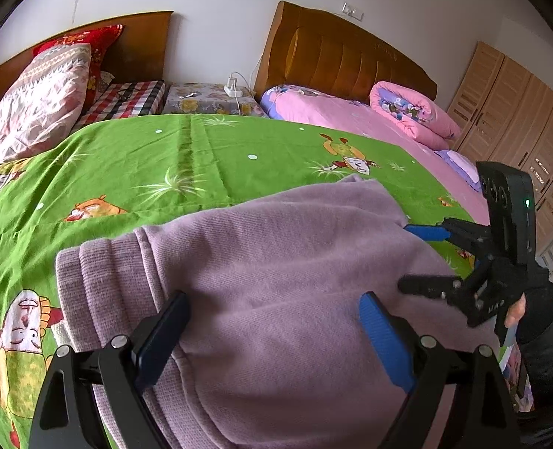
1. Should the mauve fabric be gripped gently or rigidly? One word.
Gently
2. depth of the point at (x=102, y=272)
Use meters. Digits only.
0.086
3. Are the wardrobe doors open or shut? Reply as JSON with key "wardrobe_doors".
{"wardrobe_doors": "shut"}
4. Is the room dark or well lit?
The room is well lit, with the bed and walls clearly visible.
